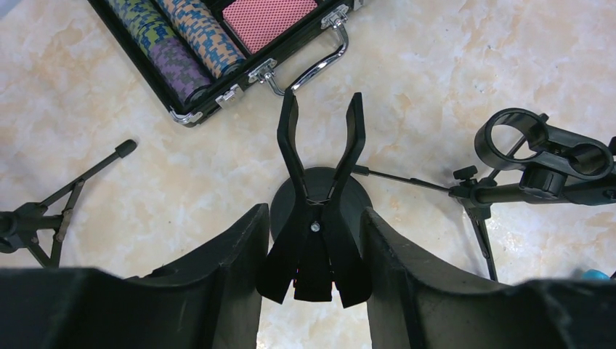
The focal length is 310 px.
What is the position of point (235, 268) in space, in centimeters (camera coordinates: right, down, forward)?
(-2.1, 2.5, 8.4)

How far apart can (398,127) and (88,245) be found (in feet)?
1.205

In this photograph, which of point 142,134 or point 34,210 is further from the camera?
point 142,134

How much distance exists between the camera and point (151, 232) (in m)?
0.344

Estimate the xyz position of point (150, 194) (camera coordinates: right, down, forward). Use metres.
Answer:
(-0.181, 0.022, 0.349)

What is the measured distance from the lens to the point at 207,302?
63mm

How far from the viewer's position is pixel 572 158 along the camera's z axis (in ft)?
0.486

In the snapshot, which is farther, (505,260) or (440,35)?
(440,35)

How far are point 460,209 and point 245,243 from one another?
293mm

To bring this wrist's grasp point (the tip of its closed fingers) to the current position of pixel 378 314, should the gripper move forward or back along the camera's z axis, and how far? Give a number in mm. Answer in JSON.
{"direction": "back", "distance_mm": 46}

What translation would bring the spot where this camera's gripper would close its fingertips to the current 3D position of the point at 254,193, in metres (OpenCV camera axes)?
(-0.064, 0.001, 0.194)

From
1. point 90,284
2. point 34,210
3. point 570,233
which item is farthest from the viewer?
point 570,233

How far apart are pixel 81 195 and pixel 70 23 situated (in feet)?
0.693

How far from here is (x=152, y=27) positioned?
0.321m

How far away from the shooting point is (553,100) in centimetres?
34.0

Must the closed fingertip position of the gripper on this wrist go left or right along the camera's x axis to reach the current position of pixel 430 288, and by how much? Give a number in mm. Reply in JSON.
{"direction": "right", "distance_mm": 22}

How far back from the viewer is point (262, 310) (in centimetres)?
32.9

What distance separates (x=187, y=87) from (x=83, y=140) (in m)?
0.157

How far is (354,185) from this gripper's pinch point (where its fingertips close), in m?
0.187

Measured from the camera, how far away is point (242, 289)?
9.2 cm

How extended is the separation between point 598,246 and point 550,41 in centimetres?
22.6

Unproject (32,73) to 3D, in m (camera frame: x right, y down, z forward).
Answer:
(-0.337, -0.121, 0.372)

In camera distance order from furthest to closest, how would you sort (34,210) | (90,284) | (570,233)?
1. (570,233)
2. (34,210)
3. (90,284)

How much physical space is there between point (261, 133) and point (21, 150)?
0.929 feet

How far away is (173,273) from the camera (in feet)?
0.236

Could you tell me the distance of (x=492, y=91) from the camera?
344mm

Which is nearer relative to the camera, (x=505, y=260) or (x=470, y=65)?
(x=505, y=260)
